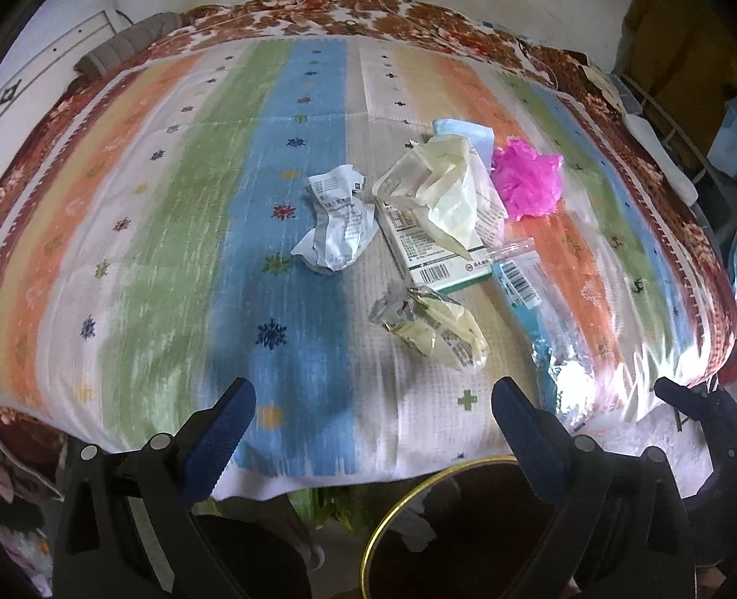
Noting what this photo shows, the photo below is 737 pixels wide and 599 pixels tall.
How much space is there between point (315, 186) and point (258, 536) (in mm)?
411

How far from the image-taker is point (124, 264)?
0.215 m

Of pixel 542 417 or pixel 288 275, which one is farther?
pixel 288 275

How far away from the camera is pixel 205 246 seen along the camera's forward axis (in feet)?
0.782

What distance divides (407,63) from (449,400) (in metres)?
0.631

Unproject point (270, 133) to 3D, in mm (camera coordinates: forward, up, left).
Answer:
(316, 208, 124)

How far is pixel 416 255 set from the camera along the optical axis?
0.230 meters

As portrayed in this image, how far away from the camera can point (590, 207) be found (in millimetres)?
364

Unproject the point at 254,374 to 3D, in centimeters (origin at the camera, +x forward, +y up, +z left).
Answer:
(19.9, -5.4, 8.3)

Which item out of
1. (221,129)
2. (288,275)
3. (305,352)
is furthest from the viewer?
(221,129)

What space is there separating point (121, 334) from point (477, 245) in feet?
1.041

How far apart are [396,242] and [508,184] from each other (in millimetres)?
166

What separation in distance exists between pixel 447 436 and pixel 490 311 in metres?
0.112

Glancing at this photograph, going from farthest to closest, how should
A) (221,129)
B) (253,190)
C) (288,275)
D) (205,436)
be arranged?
(221,129), (253,190), (288,275), (205,436)

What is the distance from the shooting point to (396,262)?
0.247 metres

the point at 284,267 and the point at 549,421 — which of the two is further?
the point at 284,267

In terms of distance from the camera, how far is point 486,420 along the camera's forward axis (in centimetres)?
20.9

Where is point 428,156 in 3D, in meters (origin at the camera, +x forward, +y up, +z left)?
(0.196, 0.105, -0.043)

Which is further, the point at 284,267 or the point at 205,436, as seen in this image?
the point at 284,267

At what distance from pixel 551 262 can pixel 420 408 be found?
224 mm

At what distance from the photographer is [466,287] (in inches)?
9.90

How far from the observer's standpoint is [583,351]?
236mm

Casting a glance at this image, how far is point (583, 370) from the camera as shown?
225 millimetres
